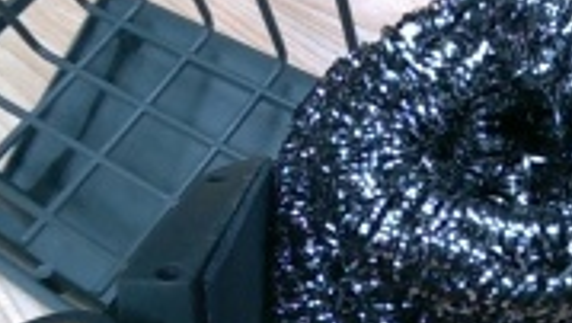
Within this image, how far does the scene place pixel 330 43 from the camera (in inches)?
10.23

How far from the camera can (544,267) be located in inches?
2.49

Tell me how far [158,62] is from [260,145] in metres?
0.045

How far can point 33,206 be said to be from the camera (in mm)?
196

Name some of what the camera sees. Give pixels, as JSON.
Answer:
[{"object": "scourer", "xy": [496, 203]}]

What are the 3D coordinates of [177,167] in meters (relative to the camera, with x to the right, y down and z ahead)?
(-0.030, 0.002, 0.210)

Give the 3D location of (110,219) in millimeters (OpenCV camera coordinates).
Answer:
(-50, 17, 213)

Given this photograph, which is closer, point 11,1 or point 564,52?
point 564,52

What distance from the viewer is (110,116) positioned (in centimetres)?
22.4

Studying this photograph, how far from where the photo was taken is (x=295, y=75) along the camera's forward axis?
208 mm

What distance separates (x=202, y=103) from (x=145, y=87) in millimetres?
21

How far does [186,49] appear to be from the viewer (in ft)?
0.715

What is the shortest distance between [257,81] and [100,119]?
51 mm

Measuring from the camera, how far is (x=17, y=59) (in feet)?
0.969

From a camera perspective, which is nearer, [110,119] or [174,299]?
[174,299]

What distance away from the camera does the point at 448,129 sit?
7.6 centimetres

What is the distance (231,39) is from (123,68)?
0.115 ft
